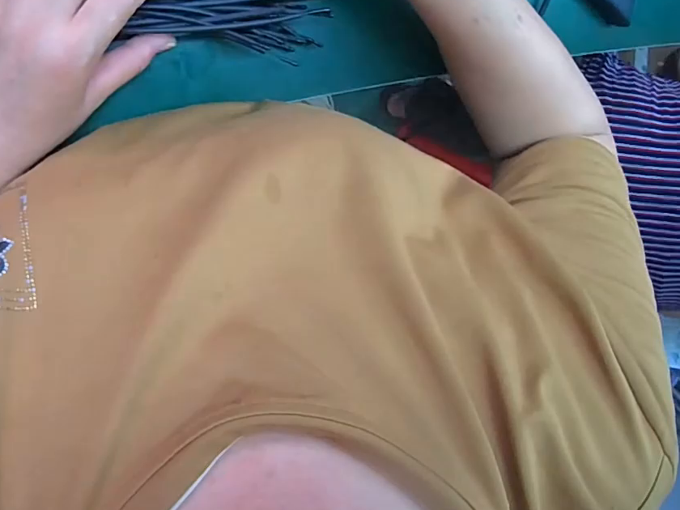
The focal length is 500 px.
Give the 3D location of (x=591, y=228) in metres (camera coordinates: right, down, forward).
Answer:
(0.147, -0.010, 0.260)

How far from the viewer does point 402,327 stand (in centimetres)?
18.6

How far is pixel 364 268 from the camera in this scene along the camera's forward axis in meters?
0.197

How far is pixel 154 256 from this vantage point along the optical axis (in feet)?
0.626

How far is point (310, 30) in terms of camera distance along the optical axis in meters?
0.302

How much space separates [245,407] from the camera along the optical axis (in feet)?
0.502

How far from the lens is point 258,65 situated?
0.301m

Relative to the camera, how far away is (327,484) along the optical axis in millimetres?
154

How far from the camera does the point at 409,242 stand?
0.225 meters

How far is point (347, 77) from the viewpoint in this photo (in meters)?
0.334

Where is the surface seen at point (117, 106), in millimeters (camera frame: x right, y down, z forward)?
(-131, -89, 266)

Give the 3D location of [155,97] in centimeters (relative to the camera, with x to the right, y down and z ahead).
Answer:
(-11.1, -9.7, 27.9)

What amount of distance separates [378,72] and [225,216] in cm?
20.2
